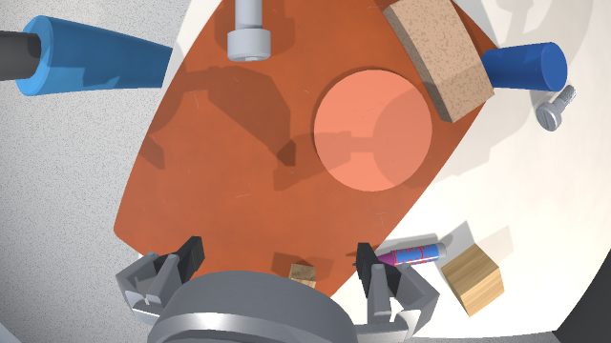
My fingers reach the coaster at pixel (372, 131) once I move 7.0 centimeters right, 7.1 centimeters up and 6.2 centimeters forward.
The camera sees the marker at pixel (414, 254) at a depth of 22.6 centimeters.
Compared with the fingertips, the marker at pixel (414, 254) sits off to the side by 11.9 centimeters right.
Pointing the fingers straight at the box at pixel (441, 55) calls for a shift of 12.0 centimeters right and 13.3 centimeters up.
Centering the tool tip on the cube at pixel (474, 279) calls for a sideways translation of 18.2 centimeters right.
The separation between the fingertips and the cylinder at pixel (527, 67) measures 21.9 centimeters.
